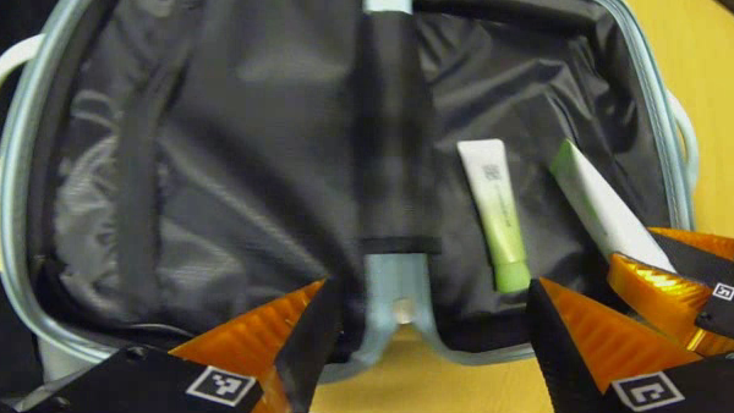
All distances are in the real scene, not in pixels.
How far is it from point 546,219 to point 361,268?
15.4 centimetres

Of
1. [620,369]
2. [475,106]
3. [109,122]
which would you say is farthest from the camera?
[475,106]

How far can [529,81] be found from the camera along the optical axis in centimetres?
28.8

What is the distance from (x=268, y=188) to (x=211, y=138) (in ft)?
0.15

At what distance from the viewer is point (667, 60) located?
0.36 m

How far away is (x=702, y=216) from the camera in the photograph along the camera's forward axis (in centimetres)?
32.6

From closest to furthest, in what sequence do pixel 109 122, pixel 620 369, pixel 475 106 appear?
pixel 620 369, pixel 109 122, pixel 475 106

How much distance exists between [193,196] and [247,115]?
0.06m

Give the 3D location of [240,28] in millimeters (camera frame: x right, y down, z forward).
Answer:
(-88, -124, 221)

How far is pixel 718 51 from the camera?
38.5cm

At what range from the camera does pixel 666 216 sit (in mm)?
241

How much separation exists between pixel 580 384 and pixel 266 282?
167 mm

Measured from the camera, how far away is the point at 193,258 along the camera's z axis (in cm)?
20.6

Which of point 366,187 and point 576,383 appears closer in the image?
point 576,383

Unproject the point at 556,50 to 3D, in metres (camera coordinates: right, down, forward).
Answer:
(0.168, -0.156, 0.294)

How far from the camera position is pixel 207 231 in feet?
0.68

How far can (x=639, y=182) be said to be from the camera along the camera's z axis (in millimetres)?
262

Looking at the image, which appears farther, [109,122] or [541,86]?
[541,86]

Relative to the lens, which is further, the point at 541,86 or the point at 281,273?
the point at 541,86

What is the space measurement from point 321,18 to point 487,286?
23.0cm

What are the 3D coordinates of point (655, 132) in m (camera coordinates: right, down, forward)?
(0.227, -0.058, 0.244)

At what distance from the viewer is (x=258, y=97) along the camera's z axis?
0.711 ft

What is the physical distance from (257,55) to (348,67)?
59 millimetres
